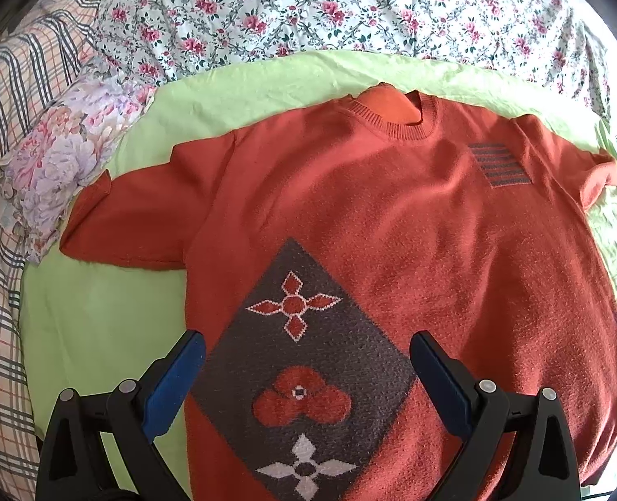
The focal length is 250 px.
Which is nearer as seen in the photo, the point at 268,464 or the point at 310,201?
the point at 268,464

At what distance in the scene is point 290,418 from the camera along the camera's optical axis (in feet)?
0.538

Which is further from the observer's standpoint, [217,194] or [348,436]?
[217,194]

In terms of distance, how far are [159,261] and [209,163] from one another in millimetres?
141

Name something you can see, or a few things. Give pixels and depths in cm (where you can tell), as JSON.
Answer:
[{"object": "frilled pillow", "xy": [66, 164]}, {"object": "sweater", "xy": [395, 213], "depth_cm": 24.4}, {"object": "smooth lime-green sheet", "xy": [86, 312]}, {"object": "grey knitted diamond", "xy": [312, 353], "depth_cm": 18.9}]

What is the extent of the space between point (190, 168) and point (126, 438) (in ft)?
1.063

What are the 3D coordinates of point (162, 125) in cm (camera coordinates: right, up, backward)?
(-27.5, 24.0, -38.4)

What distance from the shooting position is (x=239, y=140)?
31.8cm

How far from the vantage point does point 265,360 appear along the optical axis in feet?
0.624

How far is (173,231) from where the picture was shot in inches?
10.81

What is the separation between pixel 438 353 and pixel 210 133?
0.407 metres

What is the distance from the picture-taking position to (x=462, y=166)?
0.913 feet

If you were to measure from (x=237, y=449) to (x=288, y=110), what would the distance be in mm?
415

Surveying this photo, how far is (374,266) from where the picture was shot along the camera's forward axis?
0.218m

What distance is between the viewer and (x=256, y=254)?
0.236 meters

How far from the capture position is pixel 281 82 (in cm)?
38.9

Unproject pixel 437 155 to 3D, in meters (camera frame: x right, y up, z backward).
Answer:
(0.170, 0.127, -0.290)

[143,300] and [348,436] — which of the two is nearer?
[348,436]
